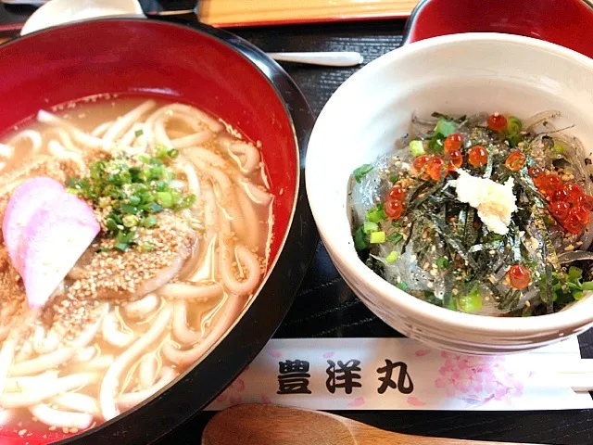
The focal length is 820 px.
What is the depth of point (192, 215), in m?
0.368
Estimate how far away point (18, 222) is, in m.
0.344
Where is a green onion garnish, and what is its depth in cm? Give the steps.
Location: (131, 193)
Edges: (69, 192), (193, 195)
Span in pixels = sqrt((193 - 69)^2 + (195 - 192)^2) = 124 px
Real span ≈ 5.4 cm
Depth = focal length * real span / span in pixels = 820 * 5.4 / 124 = 35.7 cm
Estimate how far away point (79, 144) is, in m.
0.405
